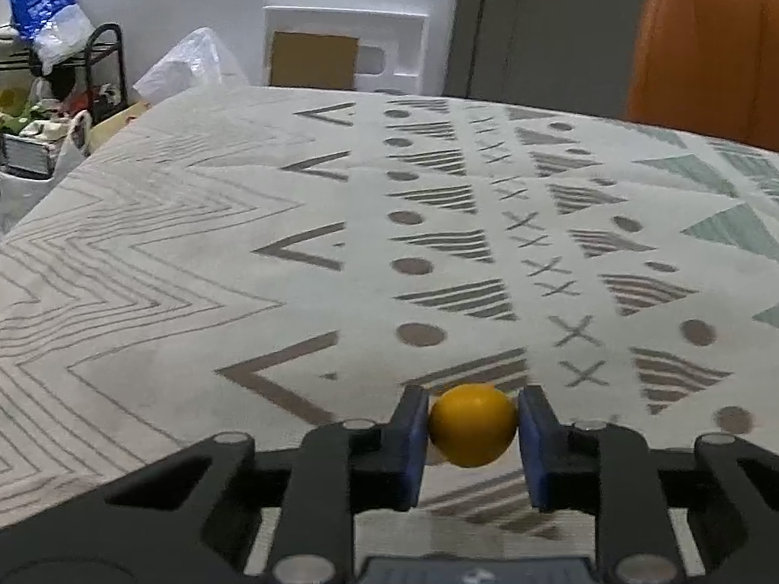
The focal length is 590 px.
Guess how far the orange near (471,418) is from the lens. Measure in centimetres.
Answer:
13.0 centimetres
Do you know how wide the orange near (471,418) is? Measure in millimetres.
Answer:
20 millimetres
